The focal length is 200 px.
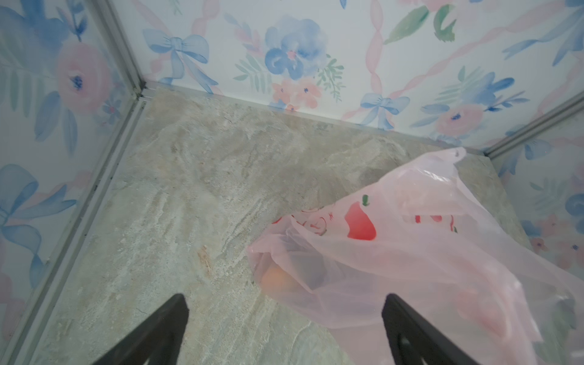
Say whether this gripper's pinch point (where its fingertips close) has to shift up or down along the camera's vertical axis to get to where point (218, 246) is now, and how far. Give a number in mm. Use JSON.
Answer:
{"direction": "down", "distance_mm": 62}

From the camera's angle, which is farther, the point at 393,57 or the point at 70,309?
the point at 393,57

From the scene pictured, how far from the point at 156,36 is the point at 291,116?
36.3cm

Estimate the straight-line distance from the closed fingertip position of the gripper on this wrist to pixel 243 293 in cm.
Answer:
32.8

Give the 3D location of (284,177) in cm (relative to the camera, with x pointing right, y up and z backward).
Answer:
(-0.8, 2.0, -50.8)

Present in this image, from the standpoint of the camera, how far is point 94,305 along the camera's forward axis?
32.7 centimetres

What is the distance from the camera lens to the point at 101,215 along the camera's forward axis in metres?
0.381

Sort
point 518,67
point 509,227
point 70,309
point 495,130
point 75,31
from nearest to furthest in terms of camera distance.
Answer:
point 70,309 < point 75,31 < point 518,67 < point 509,227 < point 495,130

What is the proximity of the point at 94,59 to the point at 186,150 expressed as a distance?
0.795 feet

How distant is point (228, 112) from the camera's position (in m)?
0.554

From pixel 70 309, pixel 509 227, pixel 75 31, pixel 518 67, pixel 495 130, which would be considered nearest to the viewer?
pixel 70 309

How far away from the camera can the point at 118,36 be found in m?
0.452

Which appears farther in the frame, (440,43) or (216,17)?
(440,43)

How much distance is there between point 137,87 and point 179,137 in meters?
0.200

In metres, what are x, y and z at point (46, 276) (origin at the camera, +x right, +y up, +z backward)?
(-0.413, -0.145, -0.347)

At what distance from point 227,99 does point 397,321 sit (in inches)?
23.63

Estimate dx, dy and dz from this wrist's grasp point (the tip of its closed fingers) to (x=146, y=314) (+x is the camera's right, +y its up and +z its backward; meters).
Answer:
(-0.234, -0.149, -0.241)

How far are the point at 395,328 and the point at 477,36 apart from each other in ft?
2.158

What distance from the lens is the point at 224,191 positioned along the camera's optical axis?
0.456m

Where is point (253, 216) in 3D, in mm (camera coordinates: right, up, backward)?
(-75, -62, -448)

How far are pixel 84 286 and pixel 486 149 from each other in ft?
3.962

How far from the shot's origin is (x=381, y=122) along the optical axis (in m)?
0.678

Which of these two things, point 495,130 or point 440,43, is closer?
point 440,43

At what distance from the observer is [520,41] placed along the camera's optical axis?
1.539 ft

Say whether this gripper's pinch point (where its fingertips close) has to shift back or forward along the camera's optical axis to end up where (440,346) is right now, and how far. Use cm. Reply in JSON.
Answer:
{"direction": "back", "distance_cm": 3.3}

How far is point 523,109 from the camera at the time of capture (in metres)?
0.623

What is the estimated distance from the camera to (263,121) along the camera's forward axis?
0.567 m
